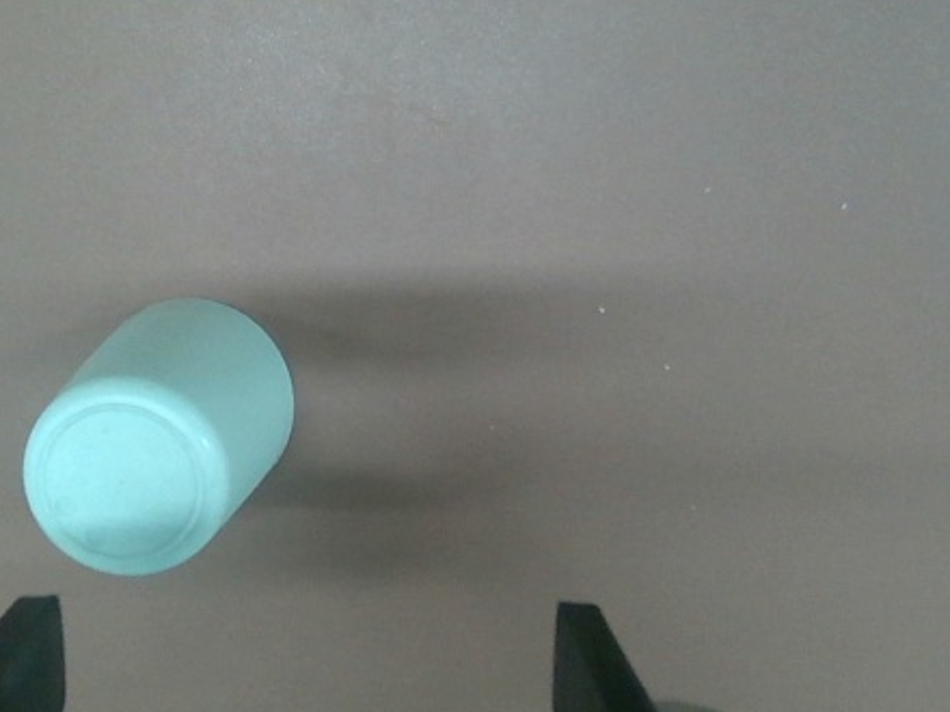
<question>Which of the image's two halves, right or left, should you print if you want the light blue cup in the print? Answer in JSON.</question>
<answer>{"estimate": "left"}</answer>
<question>Does the light blue cup appear somewhere other than left of the photo's centre? Answer in JSON.</question>
<answer>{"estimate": "no"}</answer>
